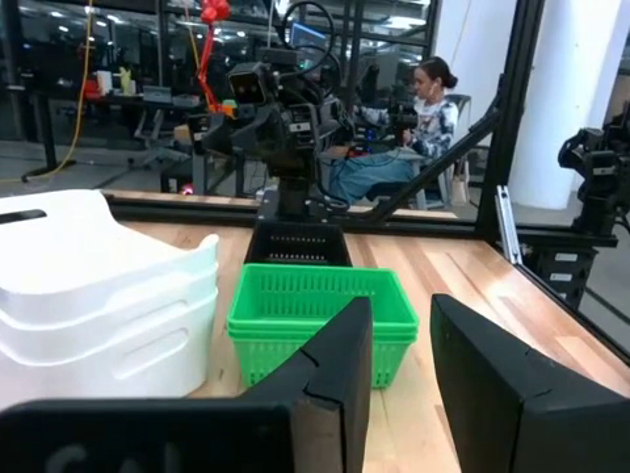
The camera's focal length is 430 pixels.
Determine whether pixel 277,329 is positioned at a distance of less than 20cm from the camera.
No
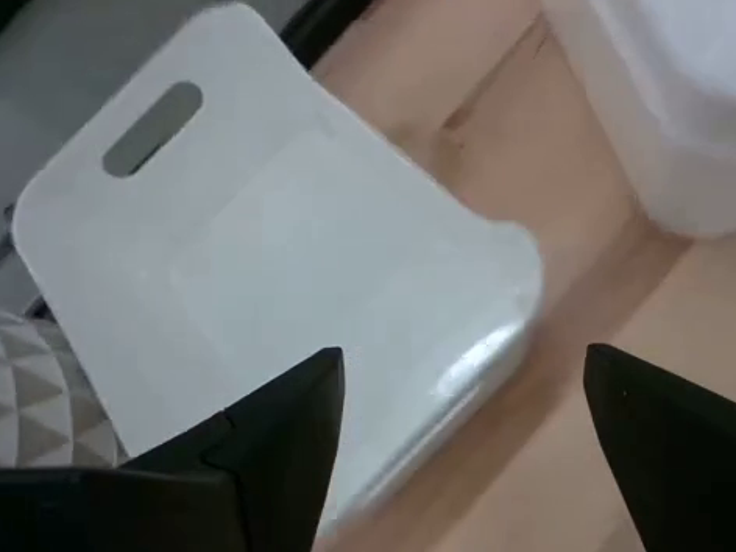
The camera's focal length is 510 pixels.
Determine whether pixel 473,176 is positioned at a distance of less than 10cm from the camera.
No
